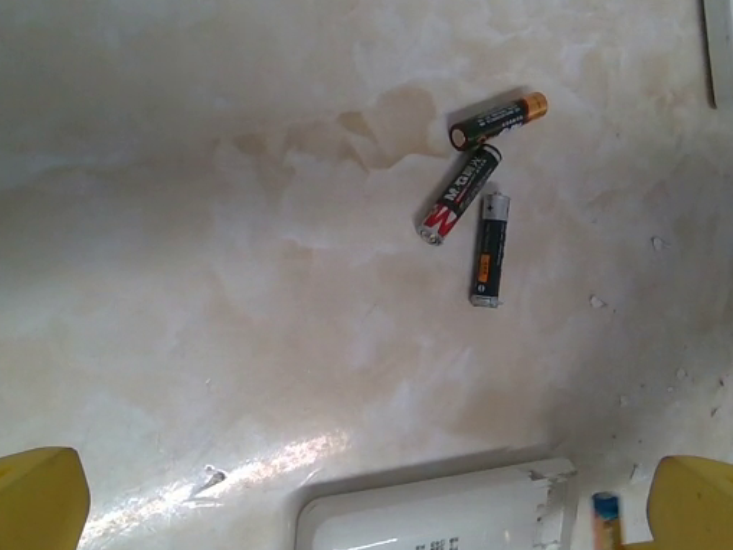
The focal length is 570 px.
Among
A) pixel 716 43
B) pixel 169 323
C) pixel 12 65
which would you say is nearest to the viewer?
pixel 12 65

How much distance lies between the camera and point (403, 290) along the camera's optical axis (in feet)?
0.663

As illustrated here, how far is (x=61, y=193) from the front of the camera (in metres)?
0.145

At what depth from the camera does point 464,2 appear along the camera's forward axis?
0.675 feet

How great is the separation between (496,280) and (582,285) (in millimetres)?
59

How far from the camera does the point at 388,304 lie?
199mm

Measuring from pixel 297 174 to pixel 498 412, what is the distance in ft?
0.416

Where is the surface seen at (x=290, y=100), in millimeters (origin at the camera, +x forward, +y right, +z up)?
(175, -24, 54)

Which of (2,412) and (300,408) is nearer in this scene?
(2,412)

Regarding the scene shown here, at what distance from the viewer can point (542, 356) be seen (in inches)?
9.49

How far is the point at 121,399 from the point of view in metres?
0.157

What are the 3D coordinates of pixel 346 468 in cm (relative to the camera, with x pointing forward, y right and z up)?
(19.6, -0.7, -6.7)

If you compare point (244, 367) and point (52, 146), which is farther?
point (244, 367)

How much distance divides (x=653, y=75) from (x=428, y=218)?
0.496ft

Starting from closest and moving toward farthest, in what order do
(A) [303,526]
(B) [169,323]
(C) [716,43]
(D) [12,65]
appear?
(D) [12,65] → (B) [169,323] → (A) [303,526] → (C) [716,43]

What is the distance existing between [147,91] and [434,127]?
3.84 inches

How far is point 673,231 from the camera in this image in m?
0.282

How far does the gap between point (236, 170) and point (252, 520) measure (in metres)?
0.110

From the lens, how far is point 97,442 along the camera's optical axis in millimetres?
154

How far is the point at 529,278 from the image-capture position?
23.3 cm

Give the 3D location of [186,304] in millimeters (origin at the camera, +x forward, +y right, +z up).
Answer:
(164, -52, -9)

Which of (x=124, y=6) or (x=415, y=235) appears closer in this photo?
(x=124, y=6)

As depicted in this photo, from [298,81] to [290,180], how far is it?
0.031 meters
